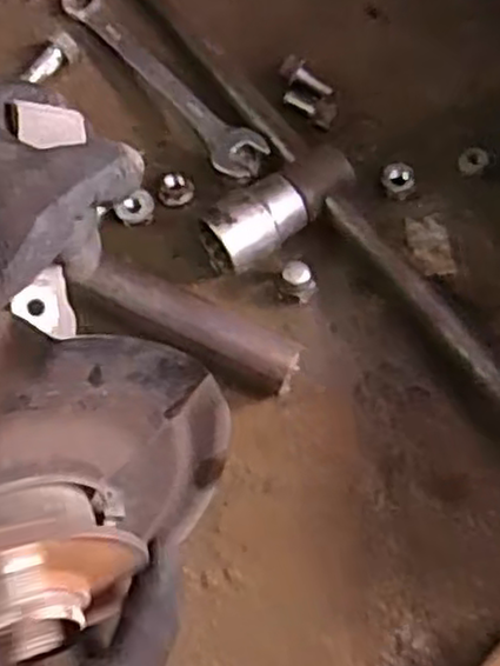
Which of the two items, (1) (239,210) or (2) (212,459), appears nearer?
(2) (212,459)

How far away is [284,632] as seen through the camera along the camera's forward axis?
17.40 inches

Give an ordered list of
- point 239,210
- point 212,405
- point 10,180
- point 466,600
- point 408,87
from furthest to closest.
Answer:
point 408,87
point 239,210
point 466,600
point 212,405
point 10,180

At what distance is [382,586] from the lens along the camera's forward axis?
44.5 cm

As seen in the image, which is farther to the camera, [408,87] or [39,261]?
[408,87]

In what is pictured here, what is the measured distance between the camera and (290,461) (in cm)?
47.5

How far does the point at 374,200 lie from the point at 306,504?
7.47 inches

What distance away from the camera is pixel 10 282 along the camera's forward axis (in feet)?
0.97

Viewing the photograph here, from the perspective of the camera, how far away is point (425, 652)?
430mm

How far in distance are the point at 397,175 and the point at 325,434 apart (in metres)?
0.17

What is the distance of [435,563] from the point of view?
0.45 m

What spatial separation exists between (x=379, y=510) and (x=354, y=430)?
0.05m

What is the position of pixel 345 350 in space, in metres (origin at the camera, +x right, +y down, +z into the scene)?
(0.056, 0.010, 0.492)

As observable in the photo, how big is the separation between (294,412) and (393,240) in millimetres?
123

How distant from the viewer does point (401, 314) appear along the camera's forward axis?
0.48 meters

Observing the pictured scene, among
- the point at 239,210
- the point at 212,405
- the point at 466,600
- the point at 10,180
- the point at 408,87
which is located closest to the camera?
the point at 10,180

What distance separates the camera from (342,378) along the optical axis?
48.8 cm

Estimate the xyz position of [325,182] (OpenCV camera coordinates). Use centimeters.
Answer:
(4.5, -9.1, 49.9)

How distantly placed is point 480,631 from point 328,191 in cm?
25.9

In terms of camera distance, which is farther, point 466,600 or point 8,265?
point 466,600

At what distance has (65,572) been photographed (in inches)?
13.03

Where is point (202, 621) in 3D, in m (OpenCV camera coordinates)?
(-0.025, 0.152, 0.443)

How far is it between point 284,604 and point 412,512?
0.279ft
